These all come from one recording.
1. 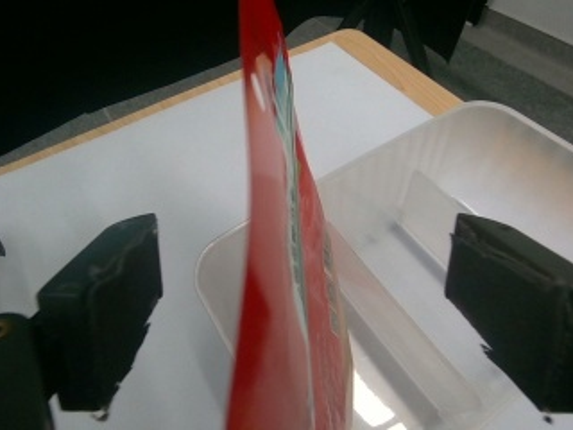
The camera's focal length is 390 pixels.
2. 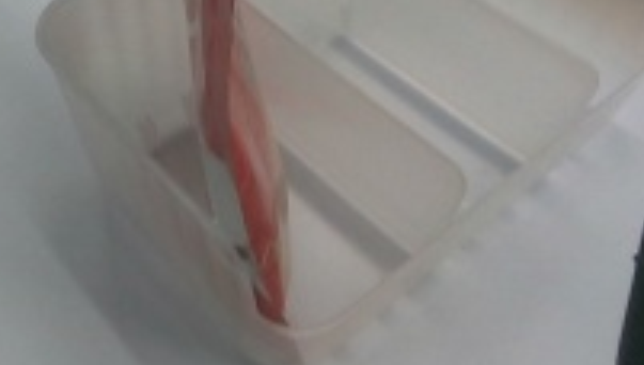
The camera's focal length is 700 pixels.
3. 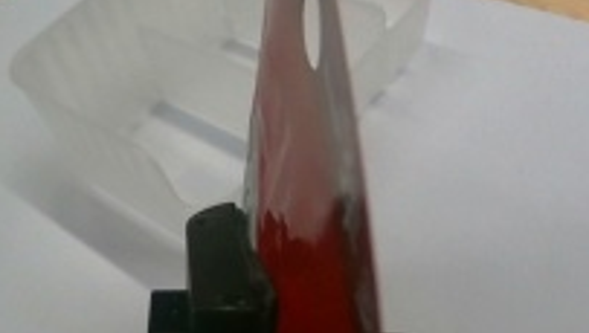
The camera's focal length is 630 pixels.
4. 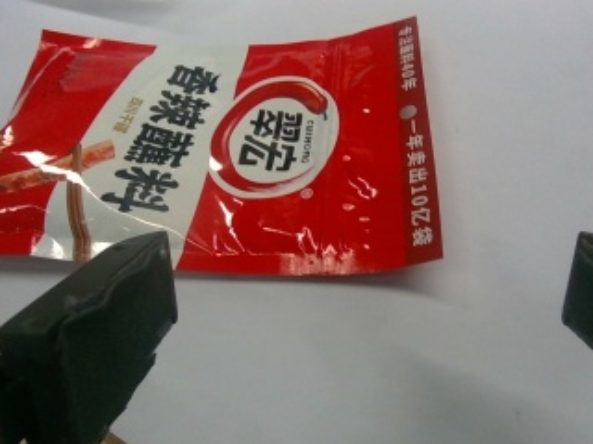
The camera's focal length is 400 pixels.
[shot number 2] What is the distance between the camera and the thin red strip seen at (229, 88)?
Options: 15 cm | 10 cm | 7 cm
15 cm
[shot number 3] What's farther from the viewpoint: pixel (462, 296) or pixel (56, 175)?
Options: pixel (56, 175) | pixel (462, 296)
pixel (56, 175)
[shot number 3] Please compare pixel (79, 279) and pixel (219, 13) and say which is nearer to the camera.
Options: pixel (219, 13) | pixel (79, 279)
pixel (79, 279)
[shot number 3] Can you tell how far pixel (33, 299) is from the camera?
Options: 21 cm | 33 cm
33 cm
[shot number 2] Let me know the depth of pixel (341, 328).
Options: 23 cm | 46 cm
23 cm
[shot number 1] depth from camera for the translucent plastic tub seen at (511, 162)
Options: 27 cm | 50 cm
27 cm
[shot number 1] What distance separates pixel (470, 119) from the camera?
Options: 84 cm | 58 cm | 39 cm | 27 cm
27 cm
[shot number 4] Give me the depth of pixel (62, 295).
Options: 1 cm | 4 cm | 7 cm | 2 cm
7 cm
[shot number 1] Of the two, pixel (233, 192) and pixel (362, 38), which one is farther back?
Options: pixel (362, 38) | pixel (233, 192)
pixel (362, 38)
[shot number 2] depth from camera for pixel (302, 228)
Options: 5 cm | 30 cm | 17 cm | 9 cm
30 cm
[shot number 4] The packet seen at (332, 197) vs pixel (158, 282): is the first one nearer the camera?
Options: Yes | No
No
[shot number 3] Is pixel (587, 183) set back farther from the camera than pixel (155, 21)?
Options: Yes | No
No
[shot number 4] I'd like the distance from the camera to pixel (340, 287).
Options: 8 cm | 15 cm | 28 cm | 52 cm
15 cm
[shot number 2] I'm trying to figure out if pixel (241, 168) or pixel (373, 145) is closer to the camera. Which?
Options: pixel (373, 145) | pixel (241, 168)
pixel (241, 168)
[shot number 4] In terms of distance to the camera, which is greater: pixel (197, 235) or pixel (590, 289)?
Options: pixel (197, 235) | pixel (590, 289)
pixel (197, 235)
